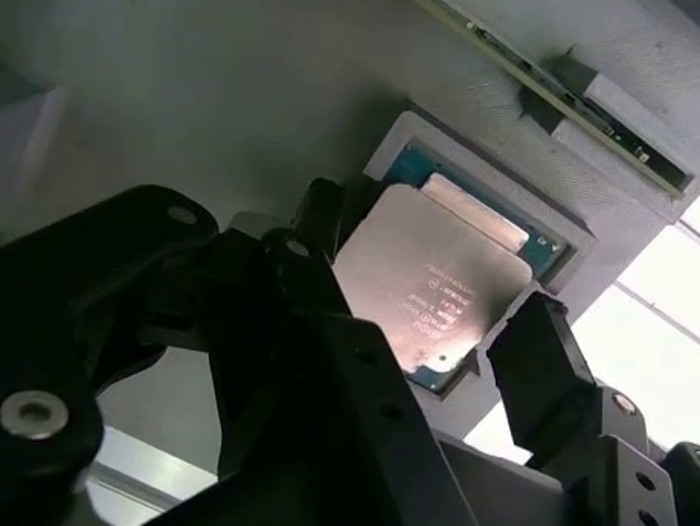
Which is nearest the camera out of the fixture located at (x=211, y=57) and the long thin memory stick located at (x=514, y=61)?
the long thin memory stick

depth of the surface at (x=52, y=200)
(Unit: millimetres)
Approximately 160mm.

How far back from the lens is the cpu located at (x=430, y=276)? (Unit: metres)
Maybe 0.146m.

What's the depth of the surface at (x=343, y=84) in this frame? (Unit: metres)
Roughly 0.142m.

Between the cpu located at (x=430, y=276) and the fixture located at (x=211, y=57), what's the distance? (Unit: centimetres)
Close to 7.2cm.

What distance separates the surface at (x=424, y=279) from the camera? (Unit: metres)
0.146m from the camera.

